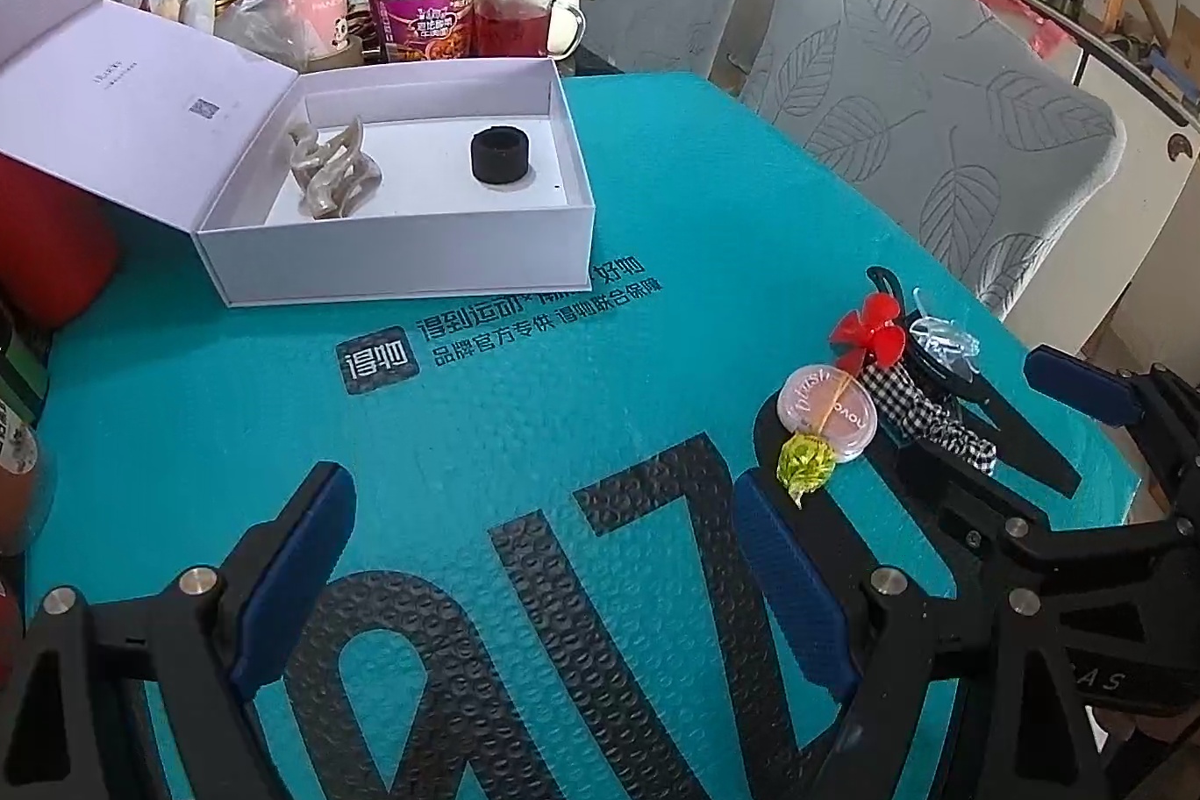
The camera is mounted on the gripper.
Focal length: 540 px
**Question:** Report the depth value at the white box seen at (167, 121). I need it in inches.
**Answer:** 10.8 inches or so.

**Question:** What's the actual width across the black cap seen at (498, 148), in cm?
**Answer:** 4.0 centimeters

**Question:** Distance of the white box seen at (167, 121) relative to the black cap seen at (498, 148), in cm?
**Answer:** Roughly 23.9 centimeters in a straight line.

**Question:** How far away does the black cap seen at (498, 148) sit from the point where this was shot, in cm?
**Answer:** Estimated at 38.3 centimeters.

